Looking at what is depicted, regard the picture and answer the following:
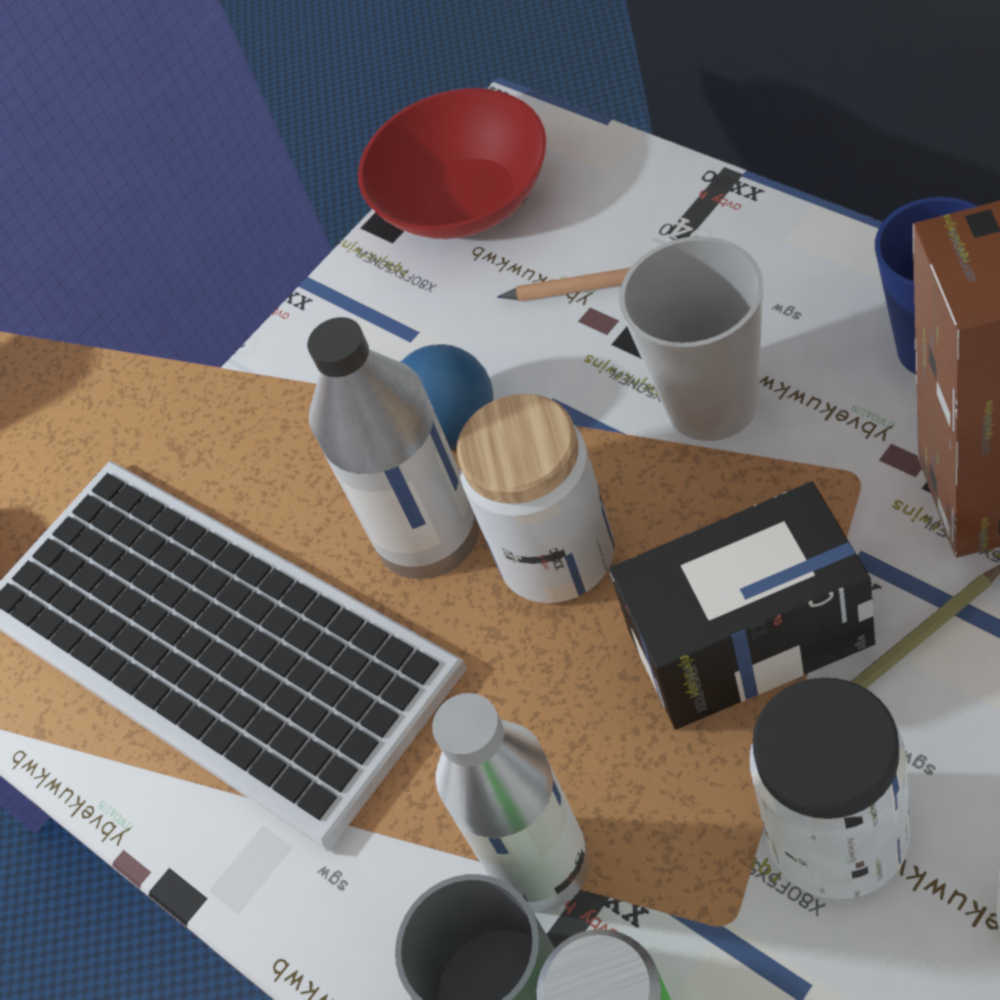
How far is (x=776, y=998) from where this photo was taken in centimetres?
79.3

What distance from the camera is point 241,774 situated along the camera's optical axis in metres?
0.913

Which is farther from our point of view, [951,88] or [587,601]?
[951,88]

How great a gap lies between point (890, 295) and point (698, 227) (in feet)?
0.638

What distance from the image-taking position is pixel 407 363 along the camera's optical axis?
99.0cm

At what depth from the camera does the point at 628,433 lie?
1.004 metres

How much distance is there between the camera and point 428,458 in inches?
35.37

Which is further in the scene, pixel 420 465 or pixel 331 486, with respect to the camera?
pixel 331 486

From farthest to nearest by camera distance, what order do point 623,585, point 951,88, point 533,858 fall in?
1. point 951,88
2. point 623,585
3. point 533,858

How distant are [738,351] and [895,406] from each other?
0.121 metres

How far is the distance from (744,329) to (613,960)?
370 mm

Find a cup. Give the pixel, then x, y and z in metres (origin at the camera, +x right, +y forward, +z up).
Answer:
(695, 309), at (0.118, 0.977, 0.115)

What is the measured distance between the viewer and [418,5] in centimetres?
235.5

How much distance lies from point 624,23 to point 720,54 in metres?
0.982

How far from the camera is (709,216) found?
3.572 ft

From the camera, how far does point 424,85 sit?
2.254 m

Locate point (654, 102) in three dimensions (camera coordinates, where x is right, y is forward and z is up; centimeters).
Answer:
(13.4, 140.5, 34.5)

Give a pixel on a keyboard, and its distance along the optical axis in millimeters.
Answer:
(226, 650), 959 millimeters

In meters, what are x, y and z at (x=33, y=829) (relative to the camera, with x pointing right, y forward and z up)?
(-0.495, 1.719, -0.349)
